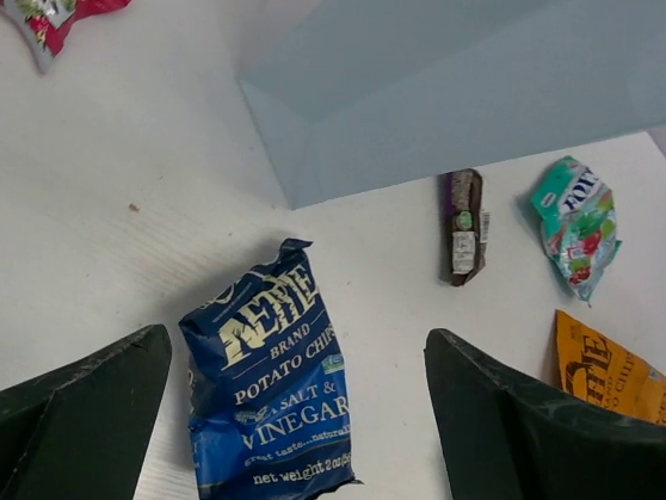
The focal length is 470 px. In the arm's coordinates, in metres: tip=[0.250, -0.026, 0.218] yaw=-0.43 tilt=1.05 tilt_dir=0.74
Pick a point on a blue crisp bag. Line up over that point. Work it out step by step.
Blue crisp bag: at (269, 424)
Spot straight below the gripper: (141, 319)
Error right in the picture ≈ 0.085 m
Error up in the picture ≈ -0.078 m
Picture right, in the arm's axes = (cos(yaw), sin(yaw)) = (cos(-0.43), sin(-0.43)) = (0.909, -0.417)
Picture up, in the arm's axes = (-sin(yaw), cos(yaw)) = (0.417, 0.909)
Move = error right × picture right + error up × picture up = 0.085 × (0.909, -0.417) + (-0.078) × (0.417, 0.909) = (0.045, -0.106) m
Goal = tip + move = (0.250, -0.026) + (0.045, -0.106) = (0.295, -0.132) m
Length of the move = √(0.045² + (-0.106)²) = 0.115 m
Lined up before the move (within 0.02 m)? 0.115 ≥ 0.02, so no
